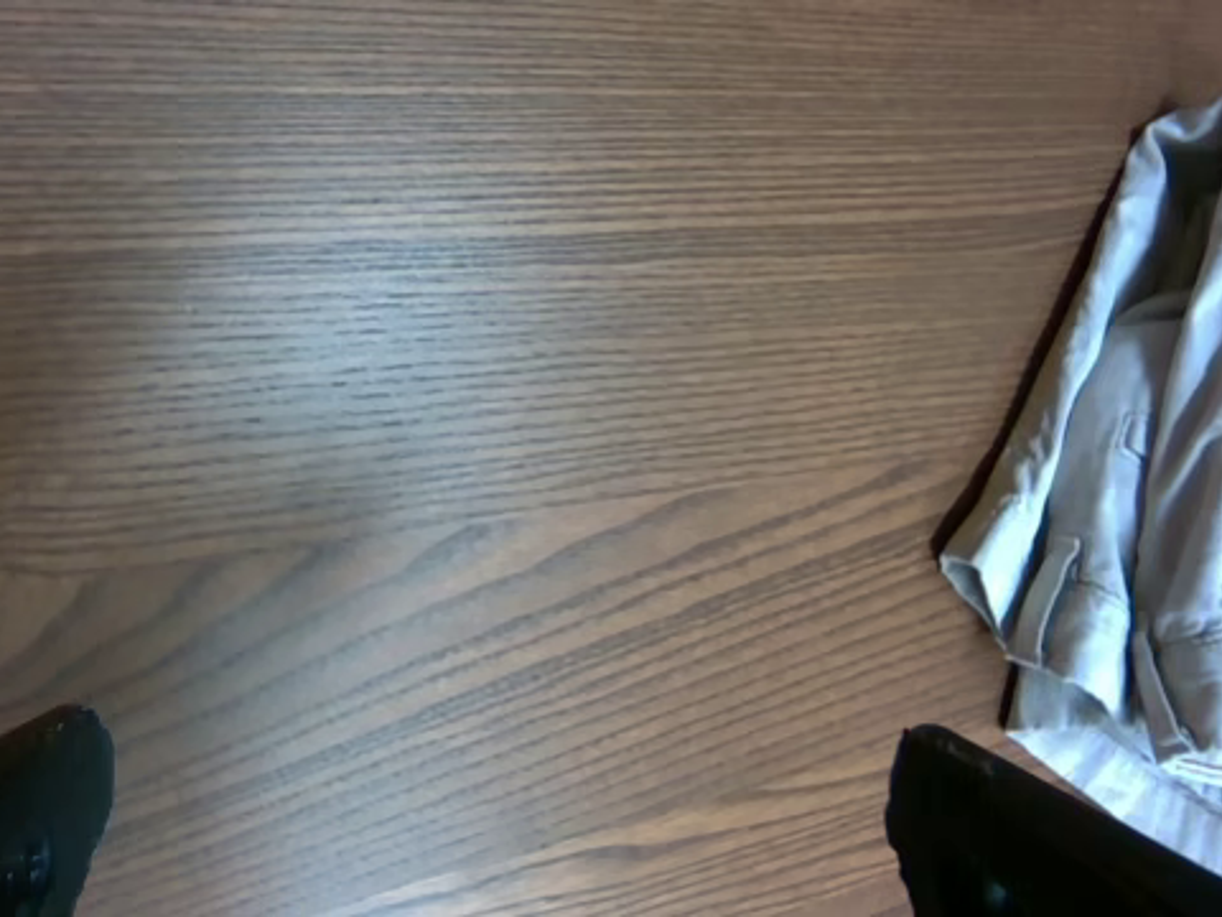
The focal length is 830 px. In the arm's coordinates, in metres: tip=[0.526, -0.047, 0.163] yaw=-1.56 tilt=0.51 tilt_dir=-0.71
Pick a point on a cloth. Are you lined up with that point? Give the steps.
Cloth: at (1129, 559)
Going straight down, the gripper lands at: (311, 526)
Gap right in the picture ~ 0.330 m
Gap up in the picture ~ -0.024 m
Picture right, in the arm's axes = (cos(yaw), sin(yaw)) = (cos(-1.56), sin(-1.56)) = (0.011, -1.000)
Picture up, in the arm's axes = (-sin(yaw), cos(yaw)) = (1.000, 0.011)
Move = gap right * picture right + gap up * picture up = 0.330 * (0.011, -1.000) + (-0.024) * (1.000, 0.011) = (-0.020, -0.330) m
New position = tip + move = (0.526, -0.047) + (-0.020, -0.330) = (0.506, -0.377) m
Distance to move = sqrt((-0.020)**2 + (-0.330)**2) = 0.331 m
Lined up (within 0.02 m)? 0.331 >= 0.02, so no
